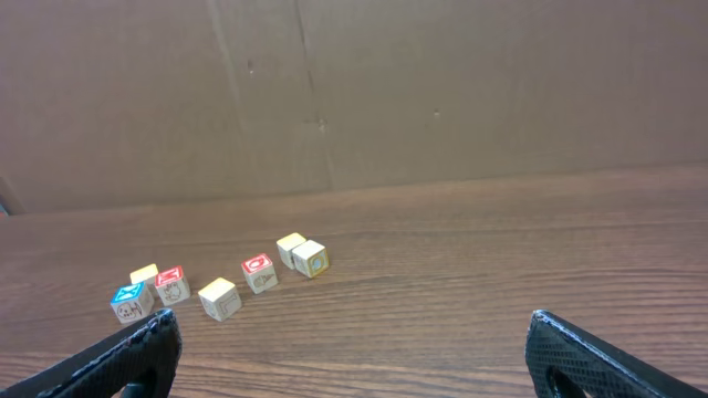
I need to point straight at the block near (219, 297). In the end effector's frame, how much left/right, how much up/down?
To line the gripper up with the block near (219, 297) in its own frame, it should move 13.9 cm to the left and 18.1 cm down.

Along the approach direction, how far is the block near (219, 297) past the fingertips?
Around 22.5 cm to go.

